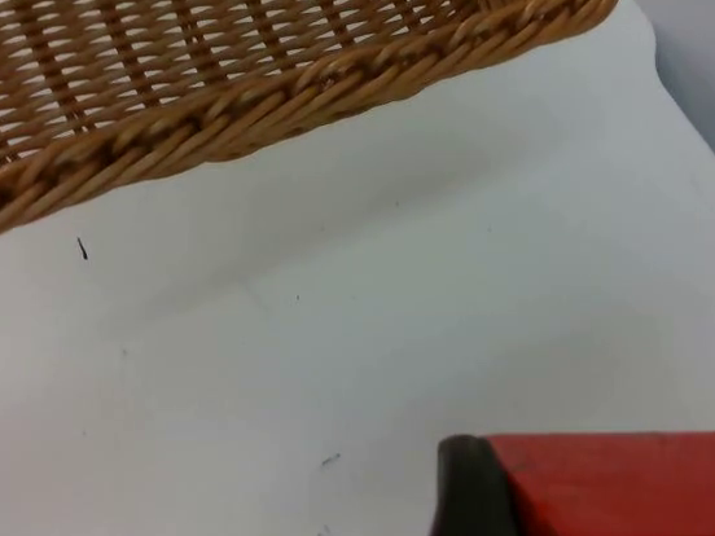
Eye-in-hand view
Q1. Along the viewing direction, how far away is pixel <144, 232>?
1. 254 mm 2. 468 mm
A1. 2. 468 mm

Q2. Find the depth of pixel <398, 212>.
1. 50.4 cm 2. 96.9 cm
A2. 1. 50.4 cm

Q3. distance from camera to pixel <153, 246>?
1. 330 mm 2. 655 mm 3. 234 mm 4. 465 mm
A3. 4. 465 mm

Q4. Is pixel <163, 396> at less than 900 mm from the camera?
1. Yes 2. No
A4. 1. Yes

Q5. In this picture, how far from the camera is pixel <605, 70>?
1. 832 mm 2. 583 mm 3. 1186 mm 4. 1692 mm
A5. 2. 583 mm

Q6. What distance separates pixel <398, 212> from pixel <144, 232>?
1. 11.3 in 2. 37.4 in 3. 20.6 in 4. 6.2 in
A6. 4. 6.2 in

